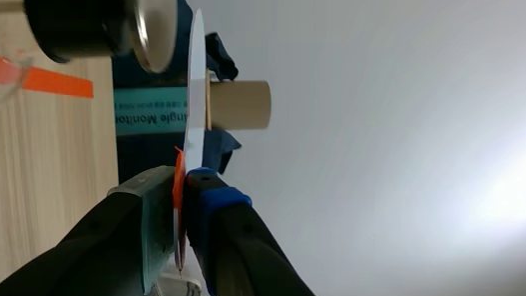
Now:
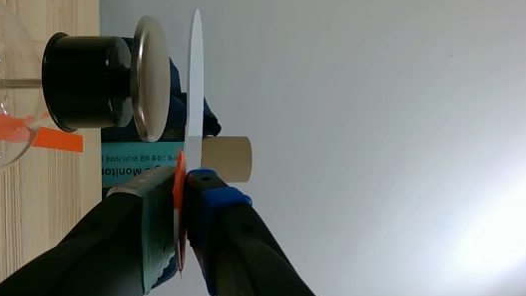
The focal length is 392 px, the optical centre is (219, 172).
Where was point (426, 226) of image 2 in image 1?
[451, 175]
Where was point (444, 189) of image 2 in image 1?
[473, 136]
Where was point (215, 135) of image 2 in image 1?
[231, 79]
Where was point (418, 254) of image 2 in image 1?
[441, 203]
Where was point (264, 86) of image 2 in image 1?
[285, 28]
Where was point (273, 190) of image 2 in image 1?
[293, 138]
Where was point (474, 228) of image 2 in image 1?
[502, 177]
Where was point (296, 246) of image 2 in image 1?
[316, 195]
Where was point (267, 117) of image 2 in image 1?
[288, 61]
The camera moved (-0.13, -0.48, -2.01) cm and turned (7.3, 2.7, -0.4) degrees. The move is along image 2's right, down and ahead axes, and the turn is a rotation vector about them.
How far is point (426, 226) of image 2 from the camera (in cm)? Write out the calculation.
Same point in image 1: (451, 175)
Lens distortion: small
With the camera's turn undone = (451, 175) rotated by (-7.3, -2.7, 0.4) degrees = (428, 226)
Parallax in x = 428 - 426 = 2 px, too small to triangulate
Depth by eye ≈ 145.6 cm
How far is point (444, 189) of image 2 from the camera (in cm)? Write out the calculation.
Same point in image 1: (473, 136)
Lens distortion: small
With the camera's turn undone = (473, 136) rotated by (-7.3, -2.7, 0.4) degrees = (447, 188)
Parallax in x = 447 - 444 = 3 px, too small to triangulate
Depth by eye ≈ 132.3 cm
